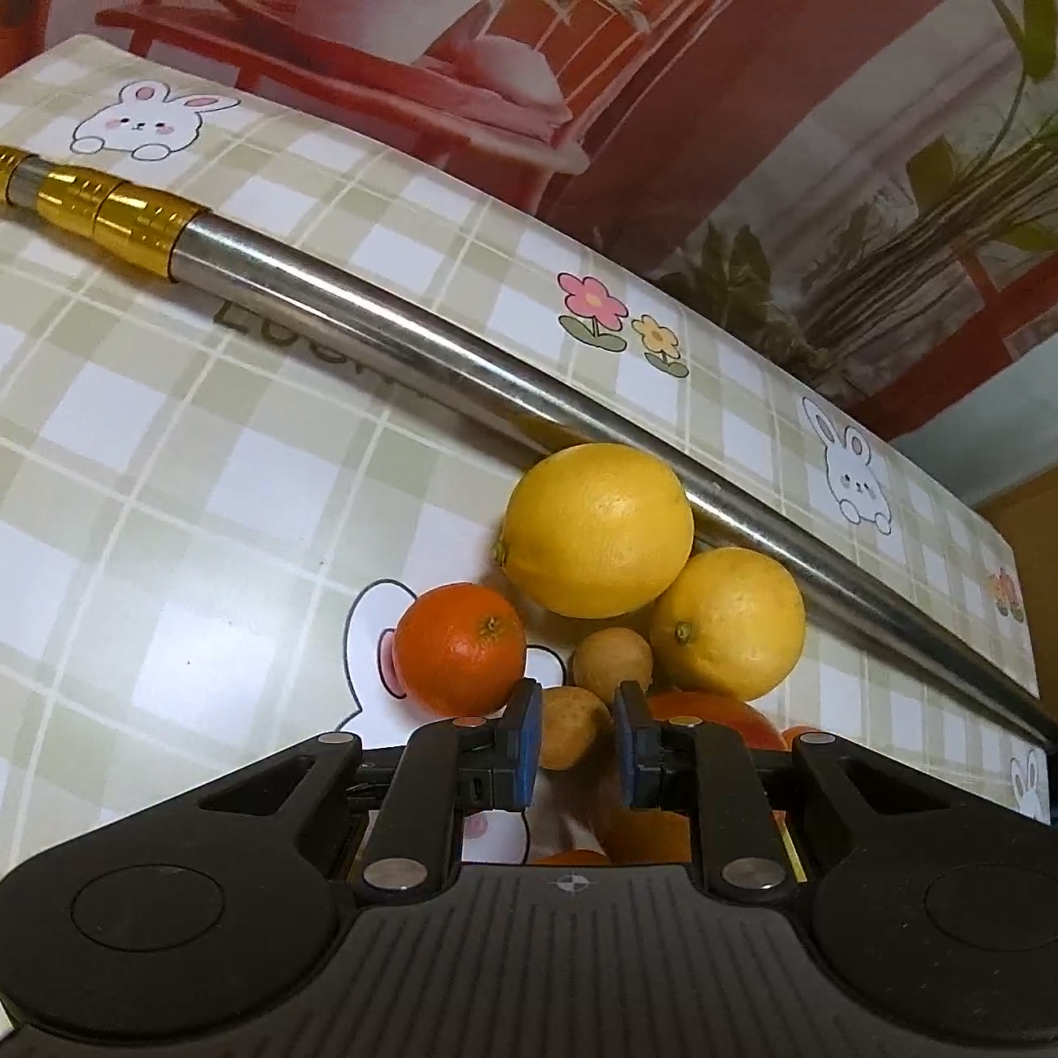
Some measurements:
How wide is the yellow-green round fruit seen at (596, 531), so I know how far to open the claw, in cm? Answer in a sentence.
The width of the yellow-green round fruit seen at (596, 531) is 5.7 centimetres.

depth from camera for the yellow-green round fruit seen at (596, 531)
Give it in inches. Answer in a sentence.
In this image, the depth of the yellow-green round fruit seen at (596, 531) is roughly 6.9 inches.

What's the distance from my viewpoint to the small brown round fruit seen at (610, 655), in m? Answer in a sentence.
The z-distance from the camera to the small brown round fruit seen at (610, 655) is 0.190 metres.

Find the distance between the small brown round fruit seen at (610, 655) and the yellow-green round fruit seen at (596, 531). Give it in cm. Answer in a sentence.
The actual distance between the small brown round fruit seen at (610, 655) and the yellow-green round fruit seen at (596, 531) is close to 4.2 centimetres.

